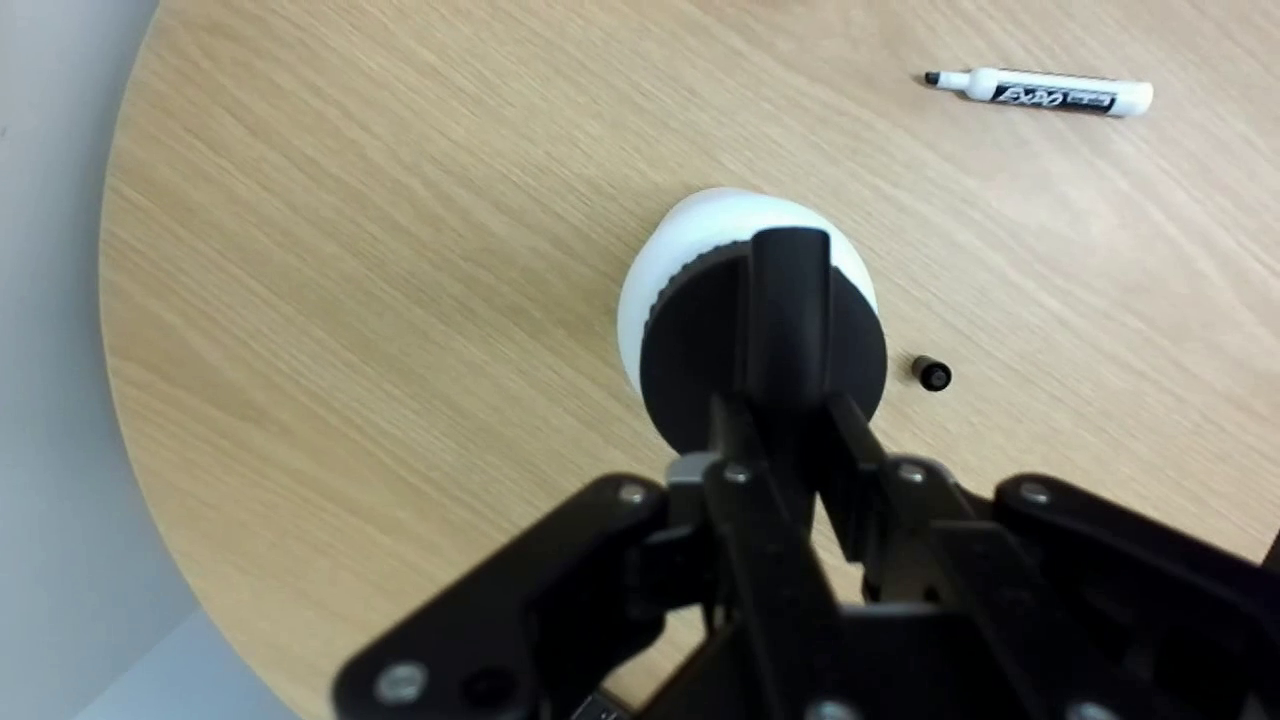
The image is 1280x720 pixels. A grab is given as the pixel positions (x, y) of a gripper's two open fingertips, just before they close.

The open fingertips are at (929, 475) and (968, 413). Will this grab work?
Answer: No

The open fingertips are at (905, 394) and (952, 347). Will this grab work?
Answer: Yes

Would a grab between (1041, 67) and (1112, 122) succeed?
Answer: No

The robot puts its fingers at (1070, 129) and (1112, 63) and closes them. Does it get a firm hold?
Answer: Yes

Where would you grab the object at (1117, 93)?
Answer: [[1020, 128], [1038, 49]]

